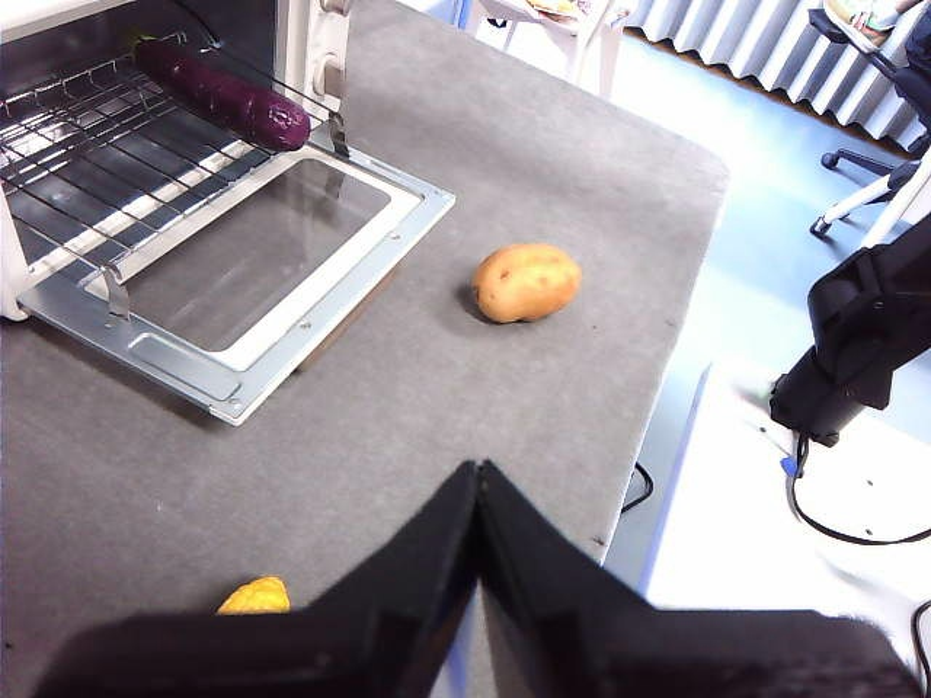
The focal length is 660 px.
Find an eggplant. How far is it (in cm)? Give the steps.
Pixel: (220, 93)
Edges: (207, 119), (232, 71)
Span in the image = √((232 − 207)² + (119 − 71)²) = 54 px
Real span ≈ 3.9 cm
Distance from the camera = focal length × real span / span in the image = 660 × 3.9 / 54 = 47.7 cm
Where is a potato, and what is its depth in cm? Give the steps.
Pixel: (527, 281)
Edges: (472, 287), (580, 277)
Span in the image = √((580 − 472)² + (287 − 277)²) = 108 px
Real span ≈ 9.0 cm
Distance from the camera = focal length × real span / span in the image = 660 × 9.0 / 108 = 55.0 cm
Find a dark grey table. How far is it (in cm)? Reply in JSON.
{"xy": [438, 364], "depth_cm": 50.6}
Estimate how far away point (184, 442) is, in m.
0.412
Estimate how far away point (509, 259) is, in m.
0.526
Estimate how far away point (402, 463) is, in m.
0.441
